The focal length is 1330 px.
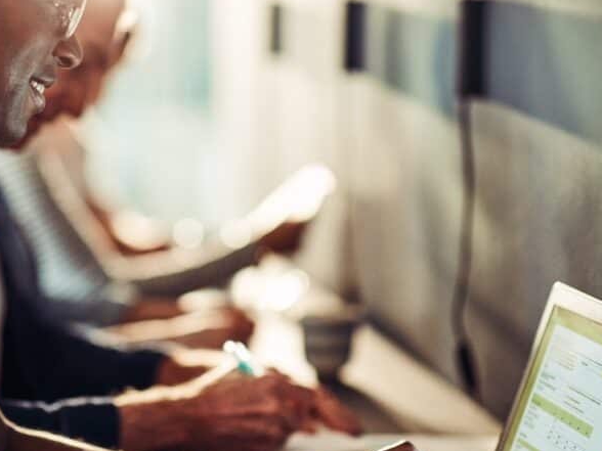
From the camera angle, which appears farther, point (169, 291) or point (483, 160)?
point (169, 291)

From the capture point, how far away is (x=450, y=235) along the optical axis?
224 centimetres

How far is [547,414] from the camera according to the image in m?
1.35

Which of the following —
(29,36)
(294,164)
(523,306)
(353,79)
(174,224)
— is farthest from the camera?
(174,224)

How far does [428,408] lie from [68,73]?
826 mm

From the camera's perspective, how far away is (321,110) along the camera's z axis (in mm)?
3311

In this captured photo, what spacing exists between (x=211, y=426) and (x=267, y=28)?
239cm

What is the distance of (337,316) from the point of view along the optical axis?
2321mm

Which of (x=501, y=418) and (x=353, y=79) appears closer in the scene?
(x=501, y=418)

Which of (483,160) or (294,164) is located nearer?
(483,160)

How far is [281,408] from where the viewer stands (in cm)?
172

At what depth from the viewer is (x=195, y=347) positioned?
98.0 inches

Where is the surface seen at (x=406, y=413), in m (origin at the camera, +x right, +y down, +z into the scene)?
(0.16, 0.29, 2.03)

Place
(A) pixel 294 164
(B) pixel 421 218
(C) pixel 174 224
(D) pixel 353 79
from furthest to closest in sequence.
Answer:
(C) pixel 174 224
(A) pixel 294 164
(D) pixel 353 79
(B) pixel 421 218

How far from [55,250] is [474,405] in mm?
1246

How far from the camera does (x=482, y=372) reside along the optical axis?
2.07m

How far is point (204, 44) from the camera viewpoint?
20.8 ft

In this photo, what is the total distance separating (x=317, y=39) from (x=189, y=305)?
79 centimetres

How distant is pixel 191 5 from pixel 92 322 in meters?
3.57

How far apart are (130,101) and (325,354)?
4.88 metres

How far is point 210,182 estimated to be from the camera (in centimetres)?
569

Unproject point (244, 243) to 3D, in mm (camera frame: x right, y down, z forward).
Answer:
(-130, 42, 3047)

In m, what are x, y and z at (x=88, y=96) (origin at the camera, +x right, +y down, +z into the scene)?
(-0.38, -0.23, 2.38)
